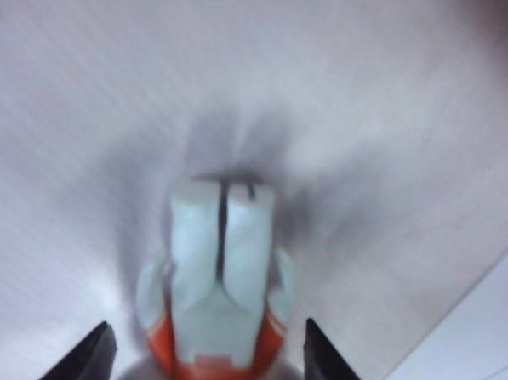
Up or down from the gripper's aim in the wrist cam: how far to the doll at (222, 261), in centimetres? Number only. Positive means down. -1.5
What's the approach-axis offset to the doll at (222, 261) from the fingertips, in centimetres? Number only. 0.6
